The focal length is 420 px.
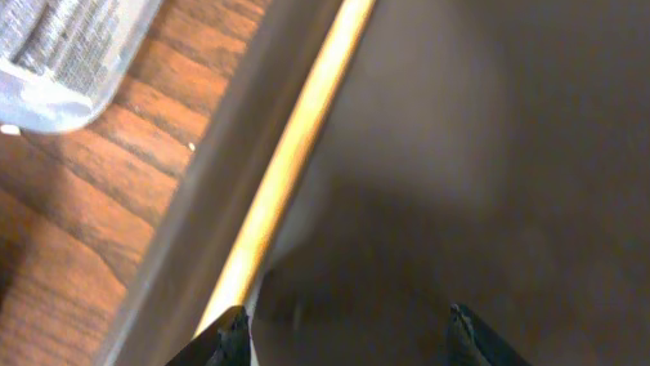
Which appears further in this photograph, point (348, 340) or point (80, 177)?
point (80, 177)

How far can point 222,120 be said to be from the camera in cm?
11.9

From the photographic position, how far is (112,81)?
4.64 inches

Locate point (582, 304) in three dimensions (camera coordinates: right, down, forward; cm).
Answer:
(6.2, 2.9, 9.5)

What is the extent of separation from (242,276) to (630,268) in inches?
3.72

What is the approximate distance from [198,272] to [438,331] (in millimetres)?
60

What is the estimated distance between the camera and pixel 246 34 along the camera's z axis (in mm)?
122

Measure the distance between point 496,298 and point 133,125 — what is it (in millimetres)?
109

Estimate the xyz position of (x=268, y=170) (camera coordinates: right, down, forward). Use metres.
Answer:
(-0.014, -0.003, 0.108)

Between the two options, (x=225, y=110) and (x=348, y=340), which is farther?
(x=225, y=110)

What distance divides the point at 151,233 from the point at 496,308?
3.63 inches

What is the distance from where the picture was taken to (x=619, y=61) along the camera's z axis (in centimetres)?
10.1

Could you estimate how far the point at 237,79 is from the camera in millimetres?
120

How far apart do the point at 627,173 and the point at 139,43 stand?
13.5 centimetres

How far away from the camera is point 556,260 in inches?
3.81

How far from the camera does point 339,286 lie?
0.101 metres

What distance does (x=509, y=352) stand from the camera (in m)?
0.066

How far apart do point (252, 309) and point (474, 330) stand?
0.053 metres

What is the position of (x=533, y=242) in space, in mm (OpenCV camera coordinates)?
(50, 14, 98)

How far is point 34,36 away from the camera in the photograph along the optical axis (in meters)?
0.092
